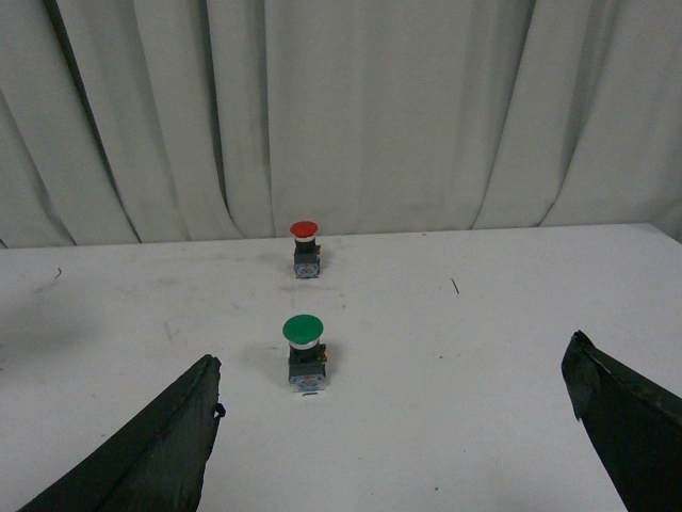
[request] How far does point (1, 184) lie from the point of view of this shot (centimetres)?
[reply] 63.9 centimetres
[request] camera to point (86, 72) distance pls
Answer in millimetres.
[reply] 535 millimetres
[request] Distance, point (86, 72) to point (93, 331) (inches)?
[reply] 12.9 inches
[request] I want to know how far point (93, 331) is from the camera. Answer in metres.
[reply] 0.523 metres
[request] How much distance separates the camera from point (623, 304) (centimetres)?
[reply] 54.0 centimetres
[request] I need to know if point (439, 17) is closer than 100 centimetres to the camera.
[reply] yes
